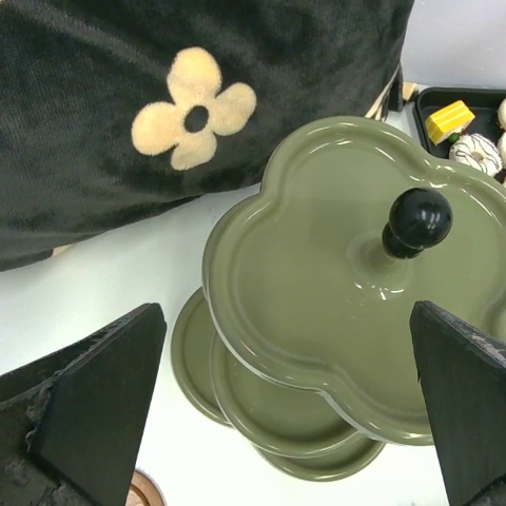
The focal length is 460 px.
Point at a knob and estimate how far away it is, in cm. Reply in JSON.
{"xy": [421, 216], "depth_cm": 20.8}
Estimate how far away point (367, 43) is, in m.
0.404
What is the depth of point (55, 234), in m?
0.388
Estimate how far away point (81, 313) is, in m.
0.463
